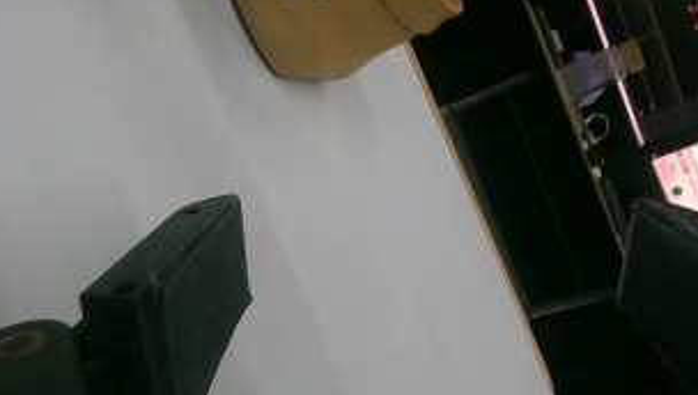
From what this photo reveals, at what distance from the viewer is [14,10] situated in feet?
0.436

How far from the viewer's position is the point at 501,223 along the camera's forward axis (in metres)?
1.659

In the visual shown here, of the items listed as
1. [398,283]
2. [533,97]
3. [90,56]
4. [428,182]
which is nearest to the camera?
[90,56]

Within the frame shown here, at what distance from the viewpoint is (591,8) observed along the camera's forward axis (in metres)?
1.591

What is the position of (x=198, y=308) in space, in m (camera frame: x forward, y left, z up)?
(0.079, 0.023, -0.017)

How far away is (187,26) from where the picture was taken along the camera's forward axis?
0.185m

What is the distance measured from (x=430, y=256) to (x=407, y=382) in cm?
8.9

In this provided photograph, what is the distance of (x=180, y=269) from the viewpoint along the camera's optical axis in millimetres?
72

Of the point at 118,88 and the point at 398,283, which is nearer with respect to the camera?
the point at 118,88

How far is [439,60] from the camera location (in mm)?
1728

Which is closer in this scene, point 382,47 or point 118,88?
point 118,88

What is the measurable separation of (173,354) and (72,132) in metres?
0.087

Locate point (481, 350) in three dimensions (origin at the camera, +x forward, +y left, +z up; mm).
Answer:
(308, -84, -97)

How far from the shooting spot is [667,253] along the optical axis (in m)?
0.080

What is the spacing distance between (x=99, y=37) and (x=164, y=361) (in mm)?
118

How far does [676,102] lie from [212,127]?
1845 mm

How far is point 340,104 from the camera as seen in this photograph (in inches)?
10.47

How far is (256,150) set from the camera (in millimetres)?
193

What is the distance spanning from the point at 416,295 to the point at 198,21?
0.163 m

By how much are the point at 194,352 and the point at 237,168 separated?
0.360ft

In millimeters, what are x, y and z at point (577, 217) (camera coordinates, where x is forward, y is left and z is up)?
(1554, -740, -63)

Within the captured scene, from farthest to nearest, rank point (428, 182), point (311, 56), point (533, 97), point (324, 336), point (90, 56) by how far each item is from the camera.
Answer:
point (533, 97)
point (428, 182)
point (311, 56)
point (324, 336)
point (90, 56)
